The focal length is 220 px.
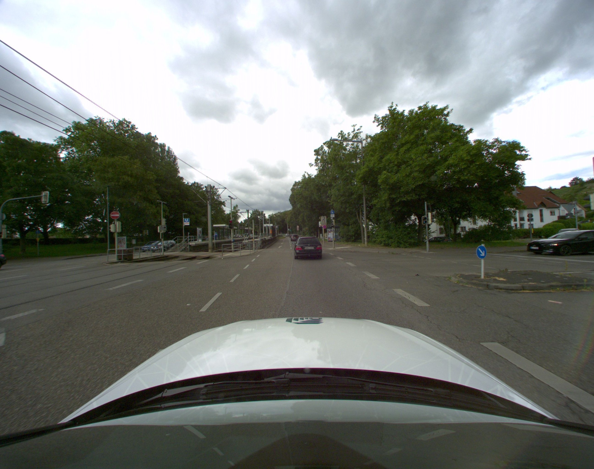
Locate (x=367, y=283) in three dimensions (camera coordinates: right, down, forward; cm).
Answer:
(204, 152, 678)

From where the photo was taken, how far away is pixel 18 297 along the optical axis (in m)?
5.81

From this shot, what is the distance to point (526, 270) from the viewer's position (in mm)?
7631

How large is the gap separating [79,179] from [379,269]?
54409mm

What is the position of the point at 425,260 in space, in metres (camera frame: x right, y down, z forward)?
(6.84, 1.50, 12.24)

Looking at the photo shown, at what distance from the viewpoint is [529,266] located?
929 centimetres

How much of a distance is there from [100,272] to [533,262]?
2028cm

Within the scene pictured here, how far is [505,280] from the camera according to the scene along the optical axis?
6.25 m

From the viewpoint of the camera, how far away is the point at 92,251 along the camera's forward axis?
31.6 meters

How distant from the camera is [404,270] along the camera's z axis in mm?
9169

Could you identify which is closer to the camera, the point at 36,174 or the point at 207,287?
the point at 207,287

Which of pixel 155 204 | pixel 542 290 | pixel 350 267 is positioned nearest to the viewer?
pixel 542 290

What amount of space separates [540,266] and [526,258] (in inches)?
134

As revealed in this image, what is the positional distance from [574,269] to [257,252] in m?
18.7

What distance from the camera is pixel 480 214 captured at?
1744 cm

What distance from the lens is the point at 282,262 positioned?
12.5 m

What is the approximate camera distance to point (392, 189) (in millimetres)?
17788

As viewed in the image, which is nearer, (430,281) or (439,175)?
(430,281)

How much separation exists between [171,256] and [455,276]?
2149 cm

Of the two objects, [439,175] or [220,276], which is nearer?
[220,276]

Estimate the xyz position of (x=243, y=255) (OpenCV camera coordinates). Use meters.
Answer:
(-4.52, 1.71, 17.41)

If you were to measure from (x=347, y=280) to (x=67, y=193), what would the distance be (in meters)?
40.2

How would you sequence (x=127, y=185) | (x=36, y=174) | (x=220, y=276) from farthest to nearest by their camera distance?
(x=127, y=185)
(x=36, y=174)
(x=220, y=276)
